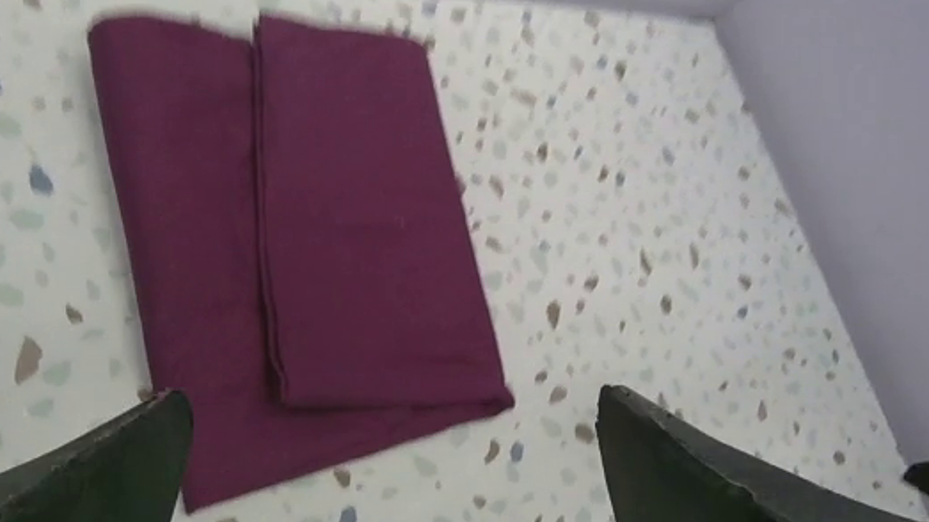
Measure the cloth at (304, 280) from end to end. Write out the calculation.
Physical size ≈ 31.1 cm
Edge pixels: (245, 41), (348, 458)
Size in pixels = √((348 − 245)² + (458 − 41)²) = 430 px
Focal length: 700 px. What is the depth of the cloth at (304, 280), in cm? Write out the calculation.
Depth = focal length × physical size ÷ size in pixels = 700 × 31.1 ÷ 430 = 50.6 cm
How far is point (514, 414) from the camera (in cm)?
54.1
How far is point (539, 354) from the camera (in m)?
0.573
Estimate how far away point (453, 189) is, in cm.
57.8
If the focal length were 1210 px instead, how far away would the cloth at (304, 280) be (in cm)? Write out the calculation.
Depth = focal length × physical size ÷ size in pixels = 1210 × 31.1 ÷ 430 = 87.5 cm
